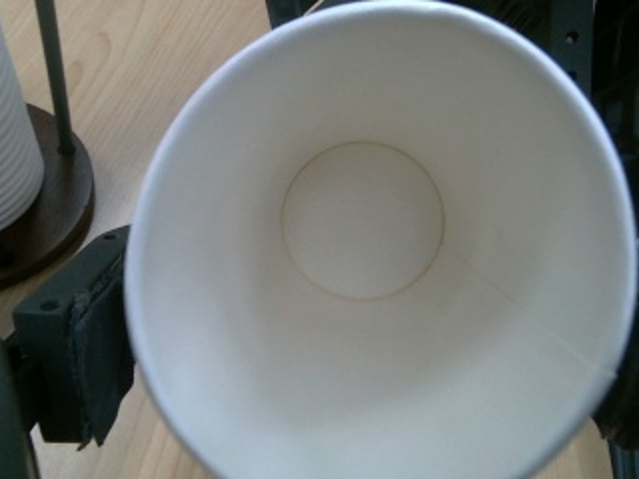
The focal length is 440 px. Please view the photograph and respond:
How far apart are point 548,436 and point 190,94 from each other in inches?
10.36

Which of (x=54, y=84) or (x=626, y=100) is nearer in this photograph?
(x=626, y=100)

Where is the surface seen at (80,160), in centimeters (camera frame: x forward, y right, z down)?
(20.9, -12.0, -4.0)

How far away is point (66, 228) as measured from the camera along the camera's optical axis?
0.190 meters

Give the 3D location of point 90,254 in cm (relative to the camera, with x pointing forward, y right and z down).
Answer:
(6.9, -3.8, 0.2)

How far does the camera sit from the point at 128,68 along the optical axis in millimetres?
262

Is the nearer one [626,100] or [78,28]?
[626,100]

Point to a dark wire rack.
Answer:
[58,190]

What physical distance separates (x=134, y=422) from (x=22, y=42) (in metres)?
0.231

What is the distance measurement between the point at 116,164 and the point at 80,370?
195mm

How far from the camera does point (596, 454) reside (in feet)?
0.776

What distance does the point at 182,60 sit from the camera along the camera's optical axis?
28.1 centimetres

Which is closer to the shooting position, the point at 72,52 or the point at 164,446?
the point at 164,446

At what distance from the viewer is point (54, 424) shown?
5.8 cm

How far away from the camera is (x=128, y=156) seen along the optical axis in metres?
0.231

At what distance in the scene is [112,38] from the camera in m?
0.271

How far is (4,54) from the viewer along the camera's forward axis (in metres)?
0.146

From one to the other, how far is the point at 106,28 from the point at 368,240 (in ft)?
0.853
